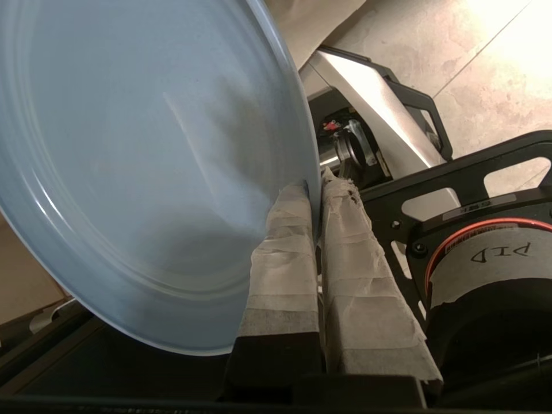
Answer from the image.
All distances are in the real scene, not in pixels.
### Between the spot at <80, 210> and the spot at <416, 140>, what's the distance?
Roughly 713 mm

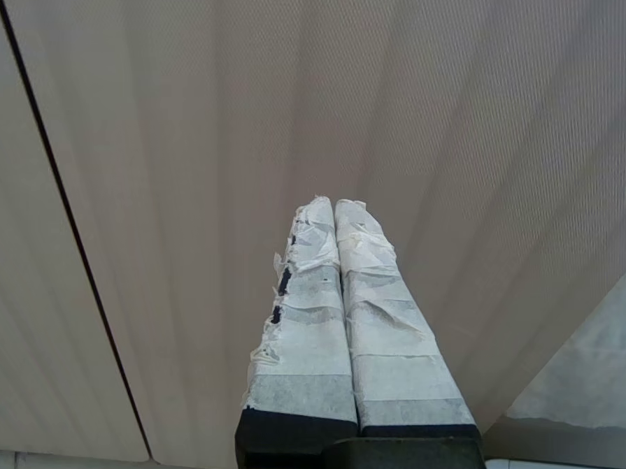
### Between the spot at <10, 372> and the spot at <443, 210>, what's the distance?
Roughly 452 mm

